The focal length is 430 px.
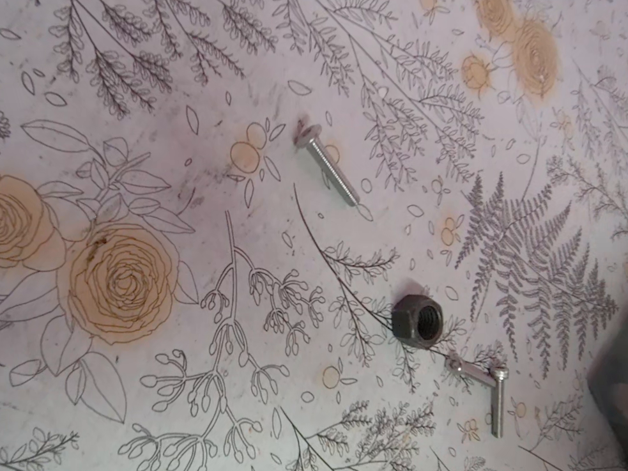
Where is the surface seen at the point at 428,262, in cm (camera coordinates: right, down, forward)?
(5.3, 1.3, 22.3)

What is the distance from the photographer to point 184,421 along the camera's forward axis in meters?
0.147

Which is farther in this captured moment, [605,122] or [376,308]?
[605,122]

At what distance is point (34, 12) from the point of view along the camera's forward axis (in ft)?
0.416

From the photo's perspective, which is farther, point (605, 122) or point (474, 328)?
point (605, 122)

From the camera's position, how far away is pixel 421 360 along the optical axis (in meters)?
0.217

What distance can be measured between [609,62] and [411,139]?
19.0cm

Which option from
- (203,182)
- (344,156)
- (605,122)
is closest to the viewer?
(203,182)

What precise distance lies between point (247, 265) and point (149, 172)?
49 millimetres

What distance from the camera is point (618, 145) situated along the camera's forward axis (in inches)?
13.01

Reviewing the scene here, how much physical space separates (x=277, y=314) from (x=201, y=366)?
3.6 centimetres

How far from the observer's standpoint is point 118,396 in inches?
5.29

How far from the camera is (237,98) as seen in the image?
0.550 feet

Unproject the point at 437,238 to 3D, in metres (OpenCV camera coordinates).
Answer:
(0.058, 0.002, 0.228)

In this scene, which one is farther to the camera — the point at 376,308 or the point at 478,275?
the point at 478,275

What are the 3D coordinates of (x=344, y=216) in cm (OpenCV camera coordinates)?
(1.2, -0.7, 19.5)

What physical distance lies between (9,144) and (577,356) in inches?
12.59

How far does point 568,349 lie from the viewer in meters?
0.287

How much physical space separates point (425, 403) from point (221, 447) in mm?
107

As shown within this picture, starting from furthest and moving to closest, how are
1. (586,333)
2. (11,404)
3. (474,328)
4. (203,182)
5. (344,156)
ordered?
(586,333)
(474,328)
(344,156)
(203,182)
(11,404)

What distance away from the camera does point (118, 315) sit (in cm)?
13.6

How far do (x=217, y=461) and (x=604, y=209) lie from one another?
0.289 m

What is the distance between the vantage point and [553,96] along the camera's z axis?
0.291 metres
